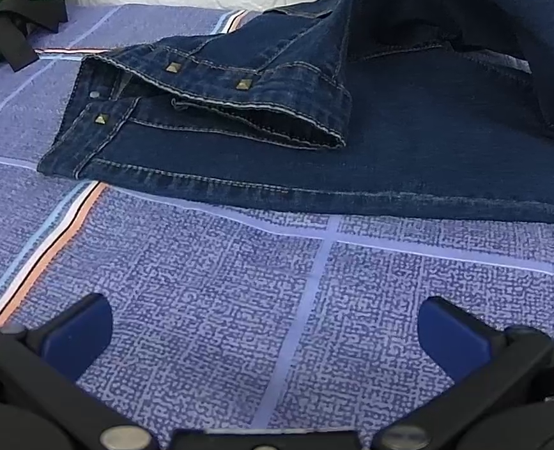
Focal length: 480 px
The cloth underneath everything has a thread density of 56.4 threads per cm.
Prompt: Let me know whether the dark denim jeans near (404, 122) is farther from the camera than 64 centimeters. Reply YES or NO.
Response: NO

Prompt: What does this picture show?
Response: A dark denim garment with small metal studs lies partly folded on a bluish-purple patterned cloth with stripes, with a gripper's two blue-tipped fingers in the foreground.

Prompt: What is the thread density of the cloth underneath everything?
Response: 56.4 threads per cm

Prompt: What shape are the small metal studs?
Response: Small squarish pyramids

Prompt: Distance of the bed near (219, 274) from the lens (centimetres)?
Response: 25.8 centimeters

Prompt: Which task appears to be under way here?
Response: A garment seems to be being folded or arranged.

